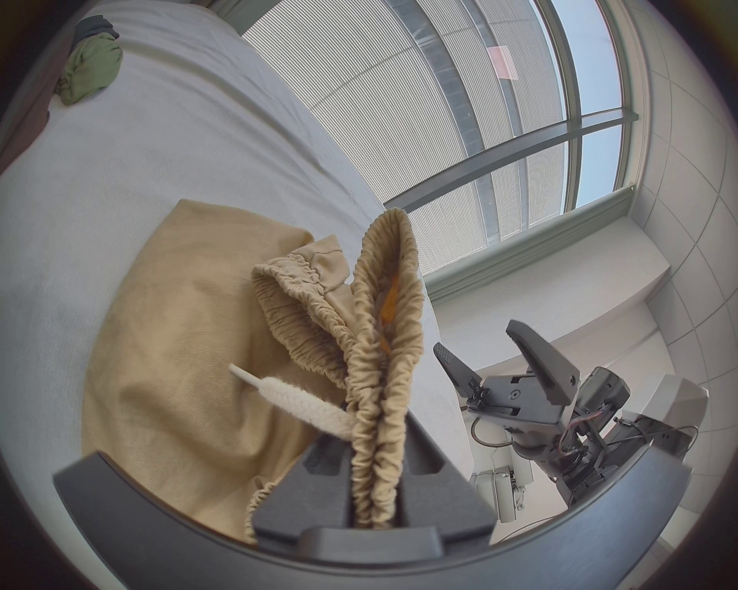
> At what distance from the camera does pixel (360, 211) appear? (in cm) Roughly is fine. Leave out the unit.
63
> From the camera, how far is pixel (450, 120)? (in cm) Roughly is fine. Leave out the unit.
88
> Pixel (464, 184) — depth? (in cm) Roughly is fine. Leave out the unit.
111
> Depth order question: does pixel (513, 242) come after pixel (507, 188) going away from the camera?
yes
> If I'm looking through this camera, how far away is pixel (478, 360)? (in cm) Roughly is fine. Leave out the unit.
157
